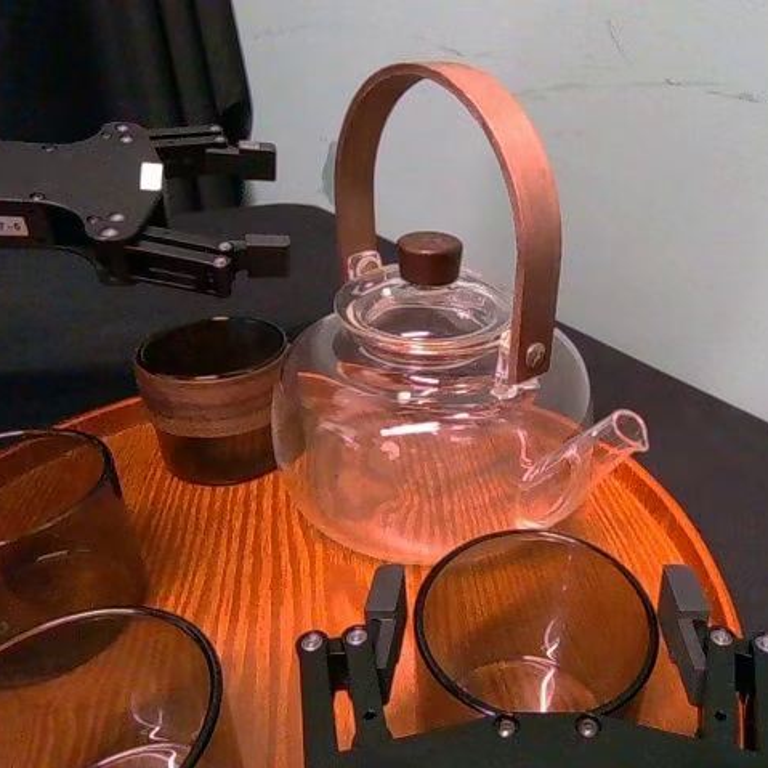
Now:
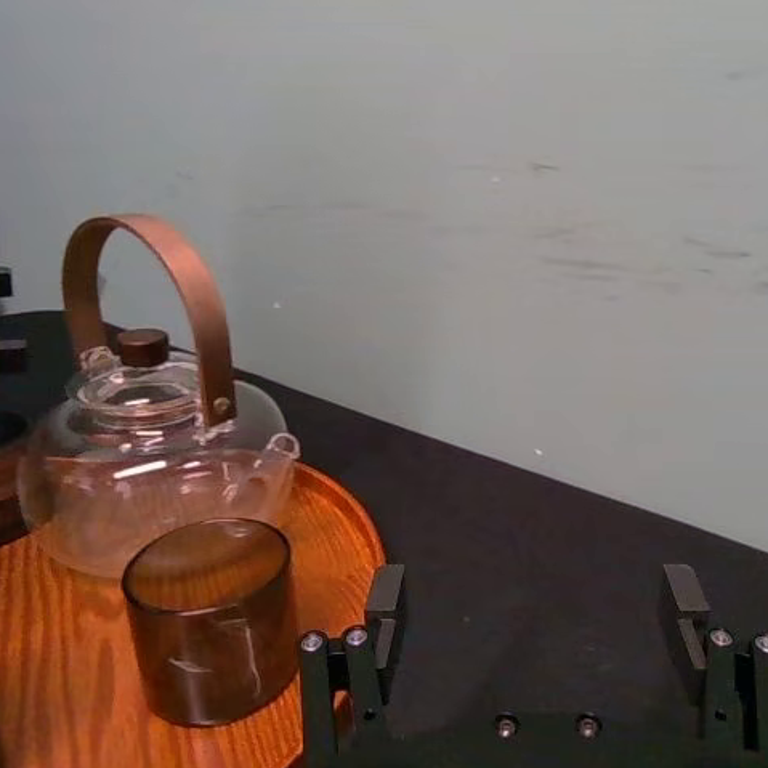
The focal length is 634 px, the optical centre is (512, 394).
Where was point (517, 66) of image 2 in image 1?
out of view
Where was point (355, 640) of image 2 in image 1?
on the gripper
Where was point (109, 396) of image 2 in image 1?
[376, 319]
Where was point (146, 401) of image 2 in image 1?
[426, 334]
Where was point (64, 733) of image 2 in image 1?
out of view
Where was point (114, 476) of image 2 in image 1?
[381, 433]
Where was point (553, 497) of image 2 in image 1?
out of view
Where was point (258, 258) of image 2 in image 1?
hidden
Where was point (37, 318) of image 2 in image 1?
[294, 211]
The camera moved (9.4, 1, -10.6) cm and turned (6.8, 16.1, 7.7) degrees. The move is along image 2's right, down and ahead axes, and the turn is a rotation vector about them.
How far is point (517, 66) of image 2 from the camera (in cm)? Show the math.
Match in image 1: out of view, so can't triangulate
Depth: about 40.9 cm
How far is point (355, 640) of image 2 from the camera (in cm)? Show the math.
Match in image 1: it moves with the camera, so can't triangulate
Depth: about 15.2 cm
